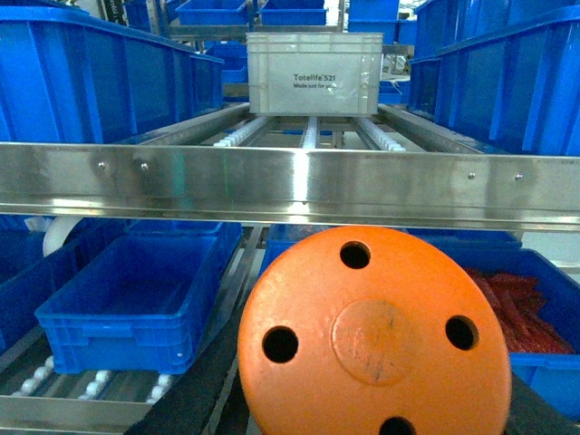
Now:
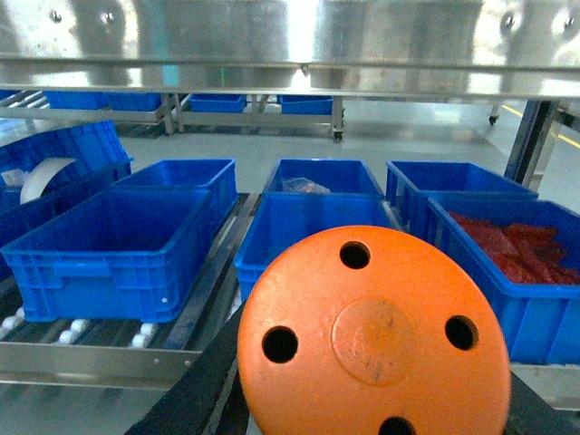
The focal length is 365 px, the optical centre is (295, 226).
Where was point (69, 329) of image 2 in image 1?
[94, 380]
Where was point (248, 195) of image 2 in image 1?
[252, 228]
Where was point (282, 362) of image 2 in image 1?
on the gripper
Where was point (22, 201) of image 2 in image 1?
[45, 252]
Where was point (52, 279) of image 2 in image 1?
[79, 338]
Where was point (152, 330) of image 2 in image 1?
[169, 381]
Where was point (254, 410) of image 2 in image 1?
on the gripper
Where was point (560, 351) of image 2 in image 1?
hidden
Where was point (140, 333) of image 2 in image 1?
[157, 384]
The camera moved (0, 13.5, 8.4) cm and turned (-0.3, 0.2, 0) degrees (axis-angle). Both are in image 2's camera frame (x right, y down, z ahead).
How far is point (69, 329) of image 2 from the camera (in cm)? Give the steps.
In image 1: (94, 380)
Lens distortion: small
Without the rotation = (94, 380) rotated by (0.3, -0.2, 0) degrees = (93, 378)
Parallax in y = 378 − 329 = 49 px
Pixels from centre = 378 − 226 = 152 px
Depth = (focal length × move down − pixels from centre × move ahead) ÷ parallax = (365 × 13.5 − 152 × 8.4) ÷ 49 = (4927.5 − 1276.8) ÷ 49 = 3650.7 ÷ 49 = 74.5 cm
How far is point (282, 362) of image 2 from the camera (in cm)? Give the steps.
In image 1: it moves with the camera, so can't triangulate
Depth by eye ≈ 6.6 cm
